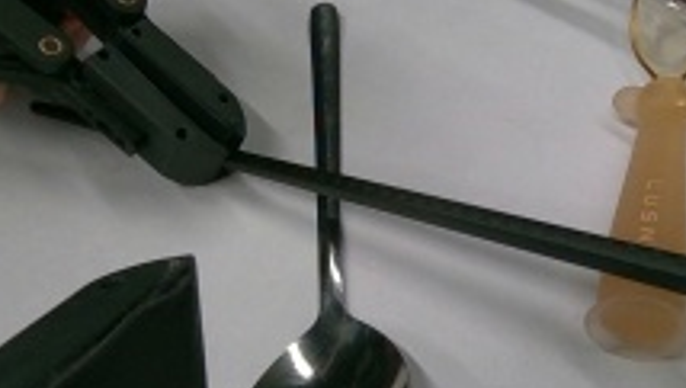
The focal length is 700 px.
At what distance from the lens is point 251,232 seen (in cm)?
18.9

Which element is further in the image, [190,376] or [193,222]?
[193,222]

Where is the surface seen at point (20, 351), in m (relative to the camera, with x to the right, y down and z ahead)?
(-0.028, 0.014, 0.067)

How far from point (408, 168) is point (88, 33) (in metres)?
0.105

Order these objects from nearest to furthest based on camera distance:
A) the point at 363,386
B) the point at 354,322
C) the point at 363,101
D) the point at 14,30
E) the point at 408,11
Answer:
the point at 363,386 → the point at 354,322 → the point at 14,30 → the point at 363,101 → the point at 408,11

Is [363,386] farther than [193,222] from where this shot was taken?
No

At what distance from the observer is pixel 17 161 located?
23.9cm

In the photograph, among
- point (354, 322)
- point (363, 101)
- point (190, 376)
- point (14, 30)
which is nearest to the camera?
point (190, 376)

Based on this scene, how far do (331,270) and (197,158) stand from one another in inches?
1.94

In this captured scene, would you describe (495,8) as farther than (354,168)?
Yes

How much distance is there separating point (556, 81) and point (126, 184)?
5.10 inches

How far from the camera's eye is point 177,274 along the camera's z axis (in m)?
0.081

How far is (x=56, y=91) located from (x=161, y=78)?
0.026 m

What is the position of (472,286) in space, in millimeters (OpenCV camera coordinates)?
(30, 21, 158)

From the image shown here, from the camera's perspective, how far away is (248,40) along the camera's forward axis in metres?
0.258

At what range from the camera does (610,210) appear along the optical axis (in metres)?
0.163

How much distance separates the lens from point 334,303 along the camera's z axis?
0.542ft

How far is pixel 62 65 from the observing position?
18.7cm

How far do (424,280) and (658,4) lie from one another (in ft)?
0.416

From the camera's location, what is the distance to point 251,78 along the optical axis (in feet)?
0.789

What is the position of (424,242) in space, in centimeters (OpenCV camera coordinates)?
(2.1, 1.2, 17.1)

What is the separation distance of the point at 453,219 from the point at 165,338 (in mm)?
85

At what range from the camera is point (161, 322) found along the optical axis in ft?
0.249
